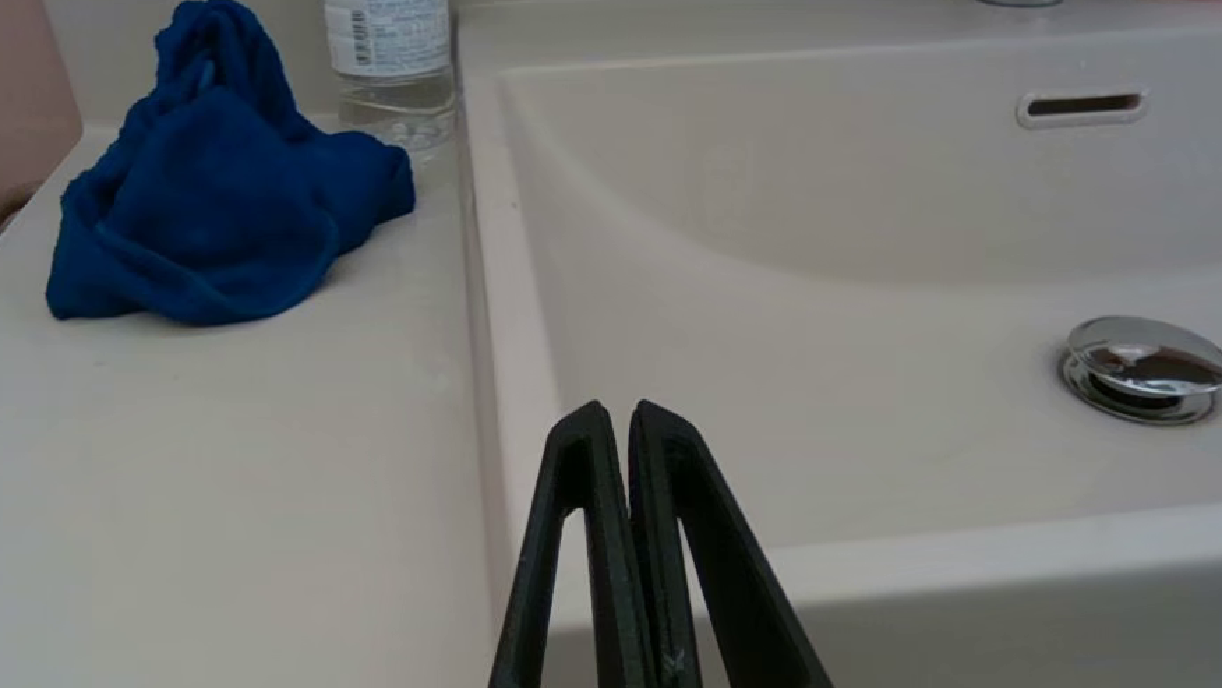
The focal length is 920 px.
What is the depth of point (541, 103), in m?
0.428
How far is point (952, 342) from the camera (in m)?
0.450
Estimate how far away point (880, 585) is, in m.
0.164
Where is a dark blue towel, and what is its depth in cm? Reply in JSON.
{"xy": [219, 208], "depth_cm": 35.1}
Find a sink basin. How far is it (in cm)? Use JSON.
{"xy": [808, 247], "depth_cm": 46.7}
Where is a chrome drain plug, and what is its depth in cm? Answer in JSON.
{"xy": [1143, 369], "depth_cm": 41.2}
